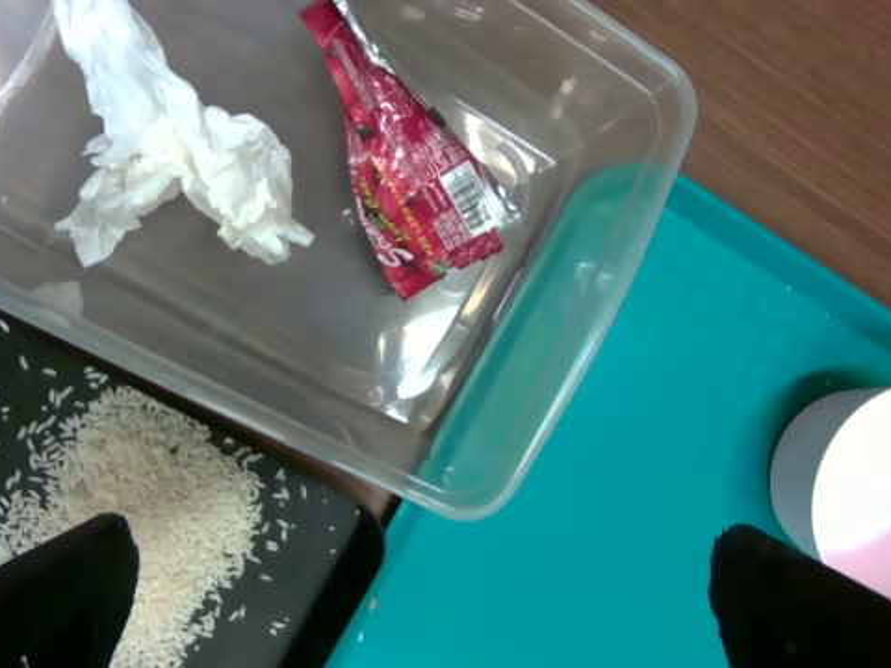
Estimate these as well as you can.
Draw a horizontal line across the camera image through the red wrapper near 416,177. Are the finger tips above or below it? Below.
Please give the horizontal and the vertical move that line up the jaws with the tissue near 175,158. Left by 10.2 centimetres, up by 3.0 centimetres.
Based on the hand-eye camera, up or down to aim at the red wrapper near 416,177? Up.
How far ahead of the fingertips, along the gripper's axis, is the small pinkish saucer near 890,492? Approximately 20.5 centimetres.
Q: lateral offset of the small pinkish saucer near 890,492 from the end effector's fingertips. Right by 27.3 centimetres.
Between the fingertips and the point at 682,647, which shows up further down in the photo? The point at 682,647.
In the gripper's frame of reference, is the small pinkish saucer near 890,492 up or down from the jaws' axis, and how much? Down by 16.5 centimetres.
